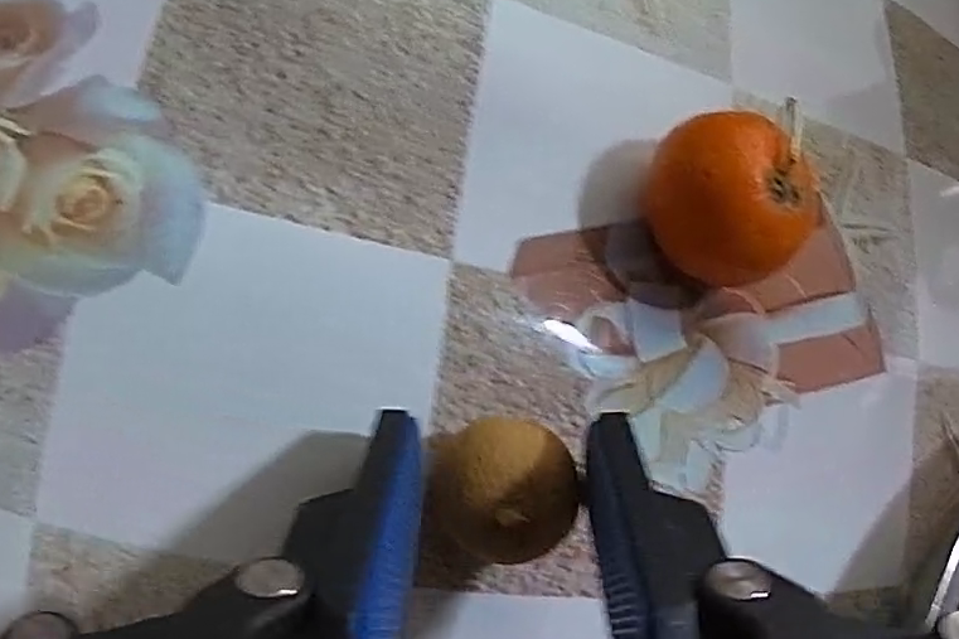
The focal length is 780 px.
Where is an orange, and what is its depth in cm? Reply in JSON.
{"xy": [726, 199], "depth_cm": 14.0}
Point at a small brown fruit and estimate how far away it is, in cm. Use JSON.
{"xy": [502, 506], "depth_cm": 11.3}
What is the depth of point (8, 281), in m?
0.112
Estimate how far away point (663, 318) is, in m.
0.159
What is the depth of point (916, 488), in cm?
17.5
